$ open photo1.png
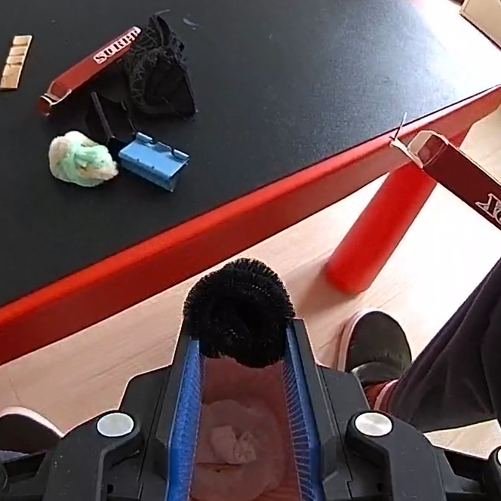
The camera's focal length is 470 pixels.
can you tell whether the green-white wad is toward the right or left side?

left

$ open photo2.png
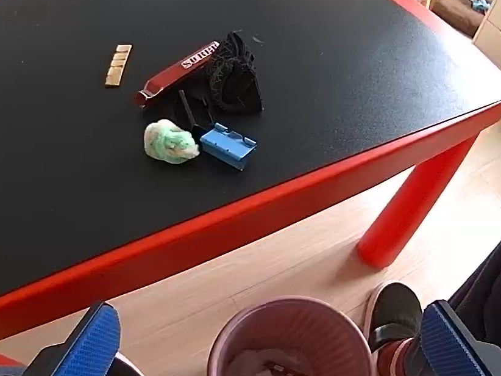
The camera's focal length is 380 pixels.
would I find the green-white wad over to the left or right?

left

